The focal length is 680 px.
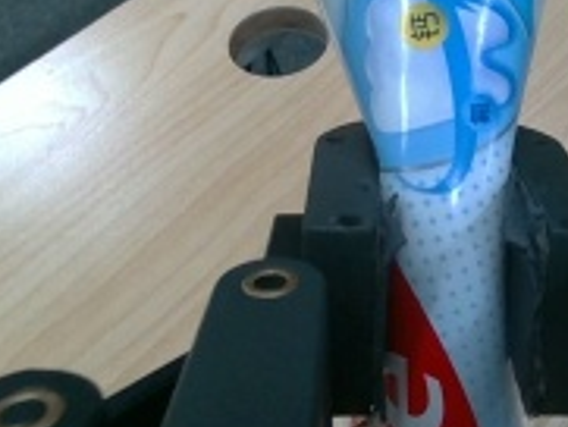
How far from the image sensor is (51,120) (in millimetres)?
329

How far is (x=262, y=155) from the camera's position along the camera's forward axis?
0.301 meters

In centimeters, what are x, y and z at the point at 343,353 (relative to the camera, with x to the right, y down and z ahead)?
(0.8, 1.7, 8.4)

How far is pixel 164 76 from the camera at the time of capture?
335 mm

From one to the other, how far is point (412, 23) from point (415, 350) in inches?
1.68

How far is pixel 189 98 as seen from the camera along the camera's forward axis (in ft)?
1.068

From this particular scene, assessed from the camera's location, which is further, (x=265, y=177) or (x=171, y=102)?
(x=171, y=102)

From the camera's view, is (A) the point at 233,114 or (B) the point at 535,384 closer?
(B) the point at 535,384

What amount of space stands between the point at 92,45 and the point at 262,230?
0.145m

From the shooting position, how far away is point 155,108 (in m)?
0.325

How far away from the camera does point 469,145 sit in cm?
8.8

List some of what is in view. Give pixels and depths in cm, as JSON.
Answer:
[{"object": "toothpaste tube", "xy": [437, 83], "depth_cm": 8.8}]

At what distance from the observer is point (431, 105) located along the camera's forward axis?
3.47 inches

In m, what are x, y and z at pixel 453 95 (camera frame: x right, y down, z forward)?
(0.022, -0.016, 0.088)

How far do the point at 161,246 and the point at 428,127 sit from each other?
20.8cm

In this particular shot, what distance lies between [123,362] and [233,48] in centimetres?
16.3

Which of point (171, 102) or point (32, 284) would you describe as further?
point (171, 102)

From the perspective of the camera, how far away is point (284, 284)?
0.259 feet
